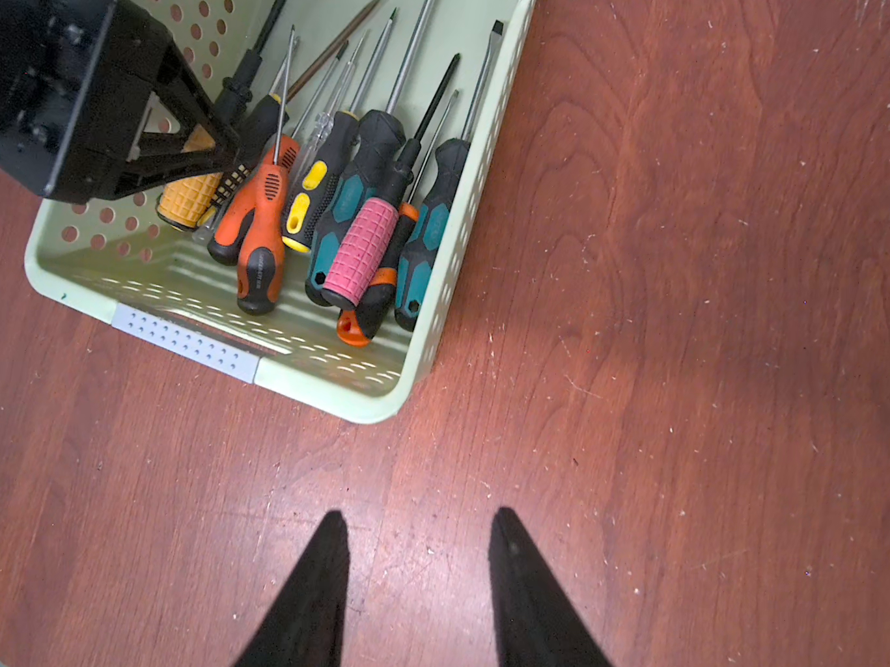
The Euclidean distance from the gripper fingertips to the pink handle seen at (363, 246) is 15.6 centimeters.
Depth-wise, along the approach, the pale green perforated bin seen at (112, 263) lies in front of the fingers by 17.3 centimeters.
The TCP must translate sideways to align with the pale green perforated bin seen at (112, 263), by 18.8 centimeters left.
